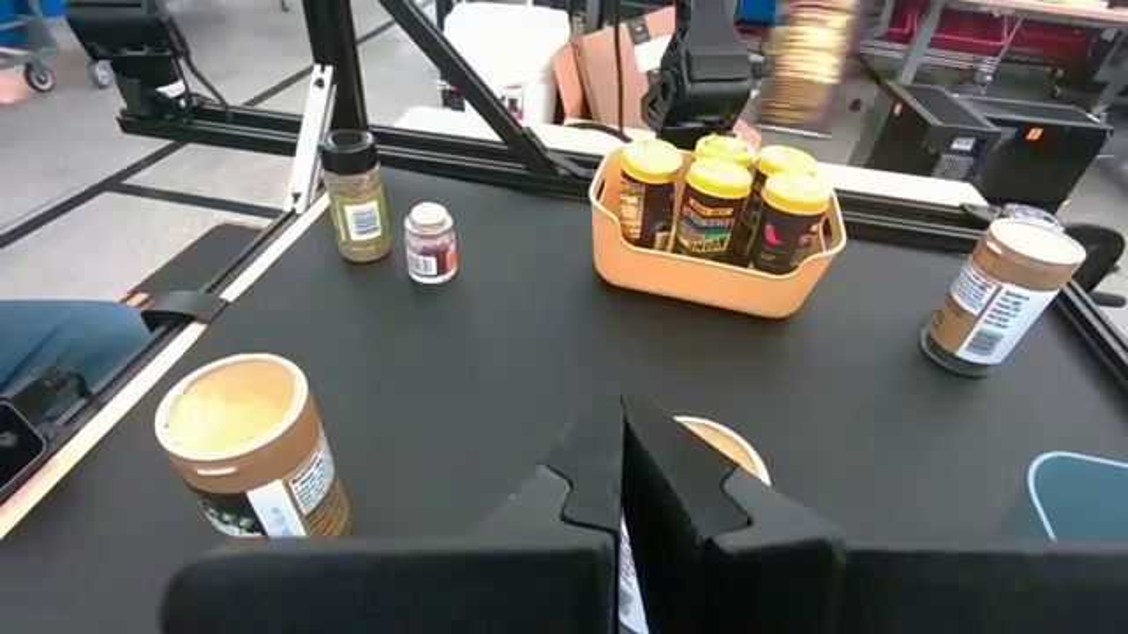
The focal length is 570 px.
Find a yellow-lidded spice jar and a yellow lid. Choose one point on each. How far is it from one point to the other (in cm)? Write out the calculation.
Yellow-lidded spice jar: pixel (653, 157), depth ≈ 47.5 cm
Yellow lid: pixel (718, 176), depth ≈ 44.0 cm
Offset across the image ≈ 5.1 cm
Depth offset = 47.5 - 44.0 = 3.5 cm
Total distance = sqrt(offset across the image^2 + depth offset^2) = sqrt(5.1^2 + 3.5^2) = 6.2 cm
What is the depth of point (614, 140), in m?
0.713
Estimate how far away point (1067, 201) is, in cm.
265.6
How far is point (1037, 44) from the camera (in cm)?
363.4
